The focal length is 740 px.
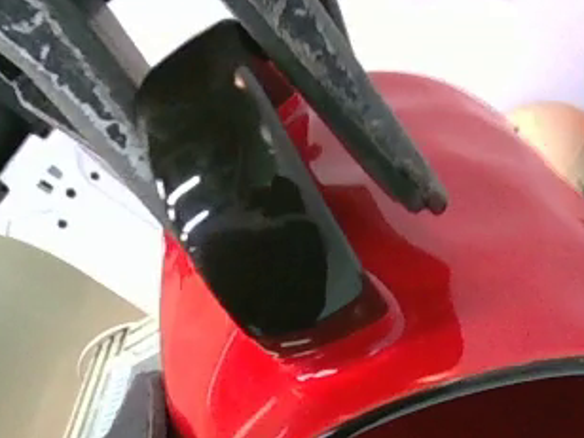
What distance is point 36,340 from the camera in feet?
4.52

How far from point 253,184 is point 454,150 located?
0.184 ft

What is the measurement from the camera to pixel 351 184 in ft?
0.37

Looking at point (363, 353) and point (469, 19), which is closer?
point (363, 353)

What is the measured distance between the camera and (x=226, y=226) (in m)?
0.08

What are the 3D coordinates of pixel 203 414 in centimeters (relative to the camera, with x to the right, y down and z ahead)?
(-1.2, 2.8, 10.2)

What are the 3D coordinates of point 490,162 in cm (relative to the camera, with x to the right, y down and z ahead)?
(3.2, -0.9, 12.7)

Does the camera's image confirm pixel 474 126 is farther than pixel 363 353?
Yes

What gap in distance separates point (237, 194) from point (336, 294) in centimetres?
1.7

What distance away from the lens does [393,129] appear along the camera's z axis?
0.298 feet

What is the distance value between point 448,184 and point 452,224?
10 millimetres

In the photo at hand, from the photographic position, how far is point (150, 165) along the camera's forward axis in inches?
3.29

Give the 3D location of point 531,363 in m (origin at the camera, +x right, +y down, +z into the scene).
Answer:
(0.028, 0.017, 0.089)

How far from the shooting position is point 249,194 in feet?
0.27

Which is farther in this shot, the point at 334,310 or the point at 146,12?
the point at 146,12

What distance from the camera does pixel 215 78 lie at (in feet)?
0.27

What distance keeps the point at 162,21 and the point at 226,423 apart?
62.3cm

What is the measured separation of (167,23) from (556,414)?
1.942ft

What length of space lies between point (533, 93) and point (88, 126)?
0.65 meters

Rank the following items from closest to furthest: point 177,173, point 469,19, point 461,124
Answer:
1. point 177,173
2. point 461,124
3. point 469,19

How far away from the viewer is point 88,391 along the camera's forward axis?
98.9 cm

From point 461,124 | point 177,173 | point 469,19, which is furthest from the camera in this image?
point 469,19

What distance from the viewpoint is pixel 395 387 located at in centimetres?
8.9
